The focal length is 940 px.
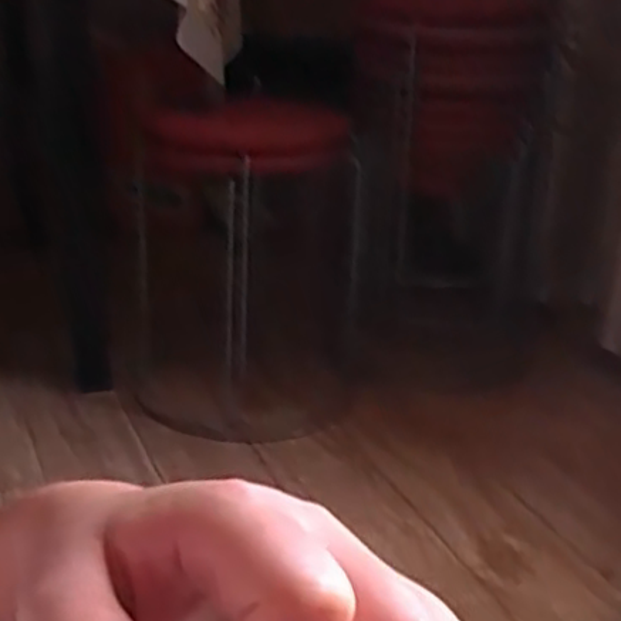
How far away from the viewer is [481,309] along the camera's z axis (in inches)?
58.92

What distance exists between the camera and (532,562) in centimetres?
112.9

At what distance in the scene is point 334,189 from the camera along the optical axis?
6.935 feet

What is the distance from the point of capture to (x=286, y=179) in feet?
6.879

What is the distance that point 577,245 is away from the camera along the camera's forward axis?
1.586 m

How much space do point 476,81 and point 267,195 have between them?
80.2 centimetres

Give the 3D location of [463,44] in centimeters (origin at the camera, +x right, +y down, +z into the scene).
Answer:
(21.7, -37.5, 136.4)

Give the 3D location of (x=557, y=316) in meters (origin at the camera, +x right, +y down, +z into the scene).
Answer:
(0.423, 0.011, 1.614)

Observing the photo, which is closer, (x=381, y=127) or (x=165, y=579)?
(x=165, y=579)

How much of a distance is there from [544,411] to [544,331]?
0.194 m

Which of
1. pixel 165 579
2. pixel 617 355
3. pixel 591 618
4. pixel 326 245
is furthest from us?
pixel 326 245

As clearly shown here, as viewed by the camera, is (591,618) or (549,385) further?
(549,385)

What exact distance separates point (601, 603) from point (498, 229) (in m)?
0.619

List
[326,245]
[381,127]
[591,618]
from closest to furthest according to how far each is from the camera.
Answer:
[591,618] → [381,127] → [326,245]

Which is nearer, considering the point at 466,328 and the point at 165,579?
the point at 165,579

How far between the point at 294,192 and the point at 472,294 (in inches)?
28.75

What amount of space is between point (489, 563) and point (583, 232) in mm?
679

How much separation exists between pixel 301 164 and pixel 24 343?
71.3cm

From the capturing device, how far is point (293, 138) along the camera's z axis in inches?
50.71

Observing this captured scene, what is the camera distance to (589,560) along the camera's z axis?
3.700ft

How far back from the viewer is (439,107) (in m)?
1.428

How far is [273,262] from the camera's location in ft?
7.416

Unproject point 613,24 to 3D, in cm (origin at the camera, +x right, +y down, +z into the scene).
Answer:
(50.2, -47.1, 160.2)
